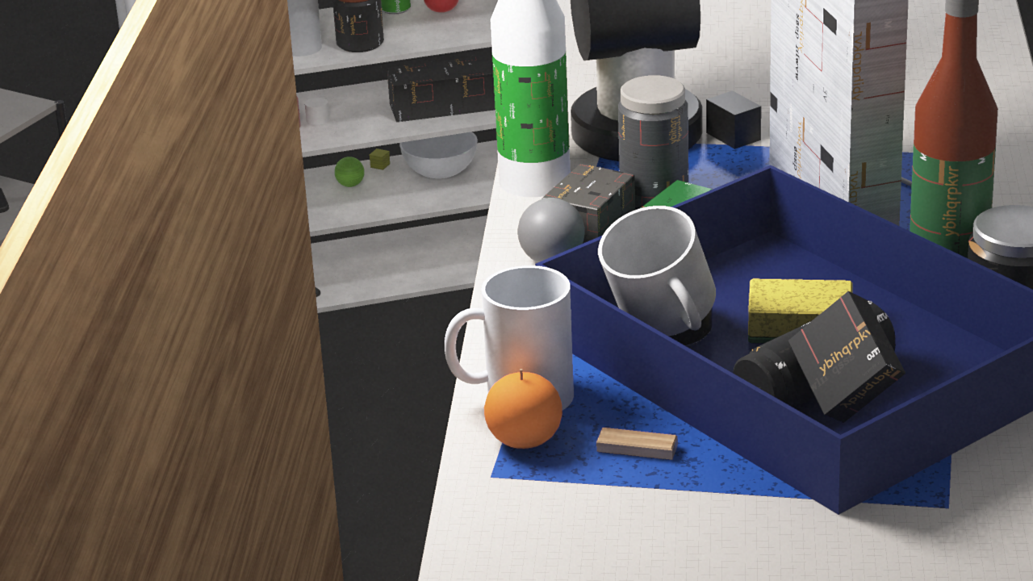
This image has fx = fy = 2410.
The range offset of the spot at (556, 19) beyond the mug seen at (521, 328) is 0.34 meters.
The range offset of the block seen at (733, 119) beyond the sponge seen at (788, 304) is 0.35 meters.
Of the spot at (633, 366) and the spot at (766, 99), the one in front from the camera's view is the spot at (633, 366).
Along the camera's viewing axis, the ball seen at (549, 228) is 2.35 meters out.
